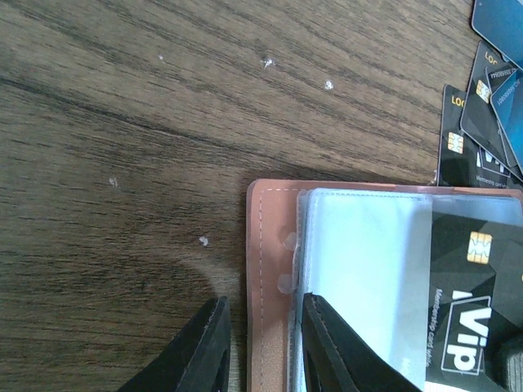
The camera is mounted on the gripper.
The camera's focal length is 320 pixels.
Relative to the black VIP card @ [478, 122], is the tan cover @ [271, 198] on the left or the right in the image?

left

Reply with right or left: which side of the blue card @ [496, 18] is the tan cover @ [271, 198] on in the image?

left

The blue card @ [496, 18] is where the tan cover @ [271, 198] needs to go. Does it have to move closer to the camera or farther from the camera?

farther

